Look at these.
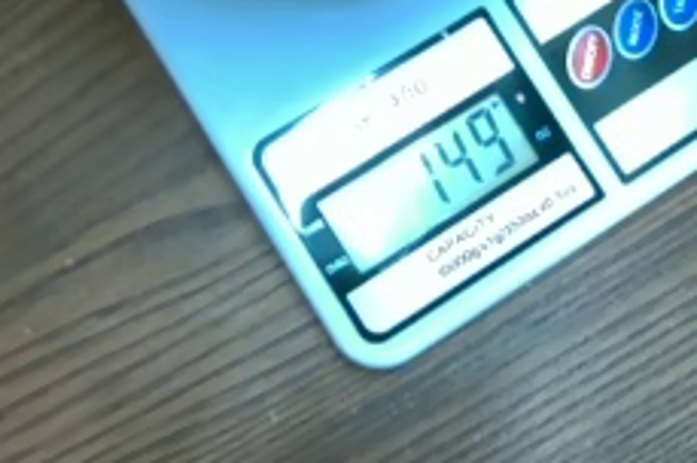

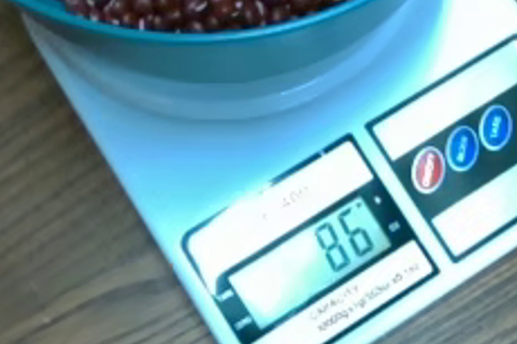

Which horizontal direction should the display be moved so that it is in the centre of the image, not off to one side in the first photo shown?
left
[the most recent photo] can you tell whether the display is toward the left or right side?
right
